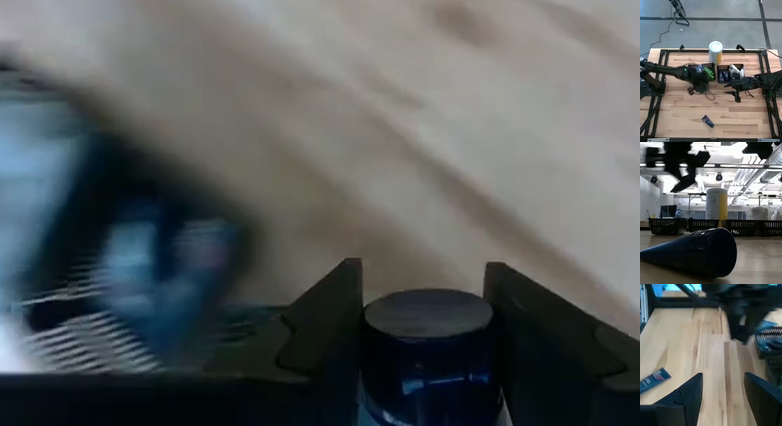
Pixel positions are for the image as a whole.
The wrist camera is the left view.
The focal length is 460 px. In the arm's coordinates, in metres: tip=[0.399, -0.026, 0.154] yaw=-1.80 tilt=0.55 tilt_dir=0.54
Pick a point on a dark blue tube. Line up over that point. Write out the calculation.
Dark blue tube: at (423, 375)
Where the gripper would land: (427, 290)
Error right in the picture ≈ 0.008 m
Error up in the picture ≈ -0.011 m
Picture right, in the arm's axes = (cos(yaw), sin(yaw)) = (cos(-1.80), sin(-1.80)) = (-0.227, -0.974)
Picture up, in the arm's axes = (-sin(yaw), cos(yaw)) = (0.974, -0.227)
Move = error right * picture right + error up * picture up = 0.008 * (-0.227, -0.974) + (-0.011) * (0.974, -0.227) = (-0.013, -0.005) m
Goal = tip + move = (0.399, -0.026) + (-0.013, -0.005) = (0.386, -0.031) m
Distance to move = sqrt((-0.013)^2 + (-0.005)^2) = 0.014 m
Already lined up (within 0.02 m)? 0.014 < 0.02, so yes
